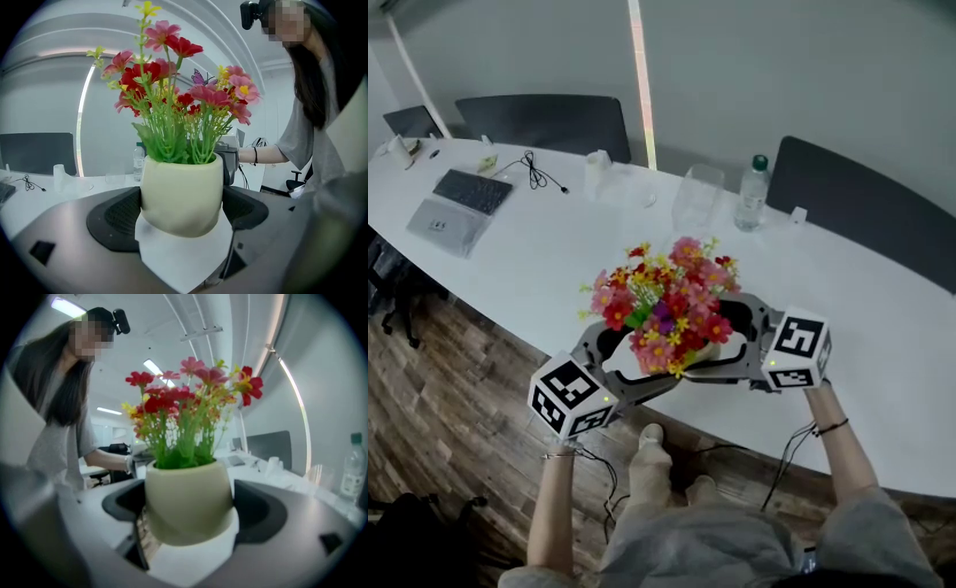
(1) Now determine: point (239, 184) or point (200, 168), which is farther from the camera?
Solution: point (239, 184)
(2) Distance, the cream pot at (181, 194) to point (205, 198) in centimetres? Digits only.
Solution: 2.3
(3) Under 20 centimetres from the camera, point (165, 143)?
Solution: yes
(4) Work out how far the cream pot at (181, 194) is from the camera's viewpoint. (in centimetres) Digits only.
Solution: 6.8
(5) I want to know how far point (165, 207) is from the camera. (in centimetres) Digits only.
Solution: 7.0
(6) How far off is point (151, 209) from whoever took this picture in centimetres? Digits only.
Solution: 7.7
